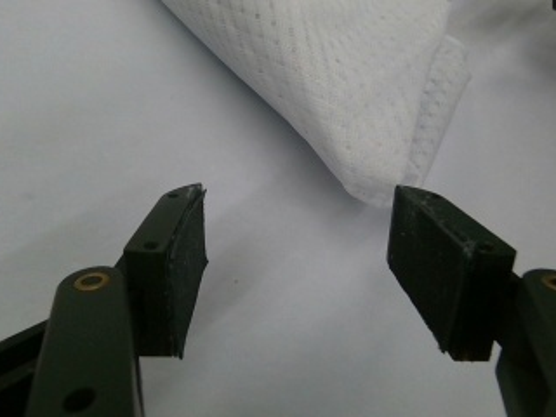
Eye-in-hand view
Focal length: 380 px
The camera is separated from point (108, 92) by 6.3 inches.
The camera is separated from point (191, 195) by 3.8 inches.
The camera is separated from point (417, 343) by 5.9 inches.
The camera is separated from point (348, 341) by 5.6 inches.
